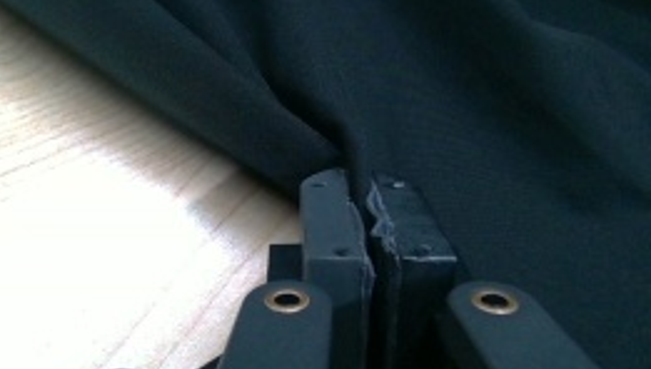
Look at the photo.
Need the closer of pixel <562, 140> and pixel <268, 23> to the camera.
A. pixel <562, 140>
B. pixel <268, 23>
B
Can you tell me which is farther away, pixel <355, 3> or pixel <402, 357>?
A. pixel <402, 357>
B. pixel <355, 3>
B
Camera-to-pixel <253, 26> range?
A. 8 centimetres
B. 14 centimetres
B
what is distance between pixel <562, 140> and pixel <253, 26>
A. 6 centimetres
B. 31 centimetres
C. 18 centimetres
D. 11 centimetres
D
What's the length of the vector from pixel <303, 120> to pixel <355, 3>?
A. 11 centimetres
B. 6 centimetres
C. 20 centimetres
B
